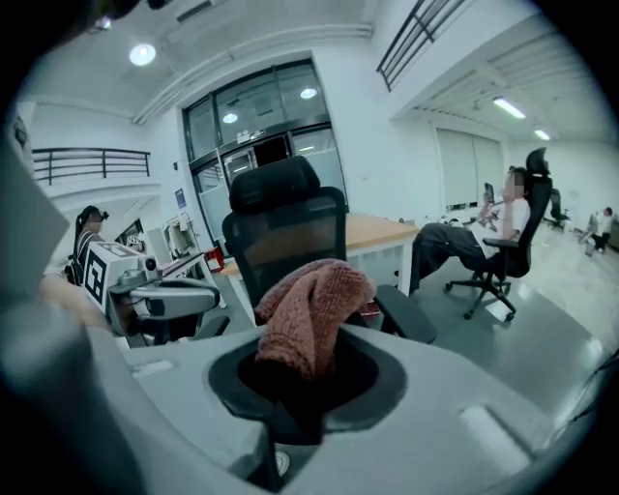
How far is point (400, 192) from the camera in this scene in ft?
8.564

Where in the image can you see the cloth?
(315, 301)

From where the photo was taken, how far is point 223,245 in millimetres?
3481

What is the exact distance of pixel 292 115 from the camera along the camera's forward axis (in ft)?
7.958

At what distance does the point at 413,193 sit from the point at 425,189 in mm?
330

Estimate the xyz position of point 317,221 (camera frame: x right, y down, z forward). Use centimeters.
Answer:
(2.6, -11.1, 55.1)

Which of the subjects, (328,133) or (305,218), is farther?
(328,133)

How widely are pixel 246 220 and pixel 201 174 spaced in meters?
3.725

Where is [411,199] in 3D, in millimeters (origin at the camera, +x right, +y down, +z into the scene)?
(2105, -1076, 2632)

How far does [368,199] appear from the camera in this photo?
2.717m

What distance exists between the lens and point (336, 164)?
2.781m

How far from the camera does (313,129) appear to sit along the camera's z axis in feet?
8.255

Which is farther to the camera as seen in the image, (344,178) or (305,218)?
(344,178)

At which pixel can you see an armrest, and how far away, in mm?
(406,314), 307 mm

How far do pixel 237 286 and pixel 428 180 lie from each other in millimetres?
3816

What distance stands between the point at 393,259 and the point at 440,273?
69.1cm

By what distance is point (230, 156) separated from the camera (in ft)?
8.779

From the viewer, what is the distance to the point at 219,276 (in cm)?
268.3

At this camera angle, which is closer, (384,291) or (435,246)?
(384,291)
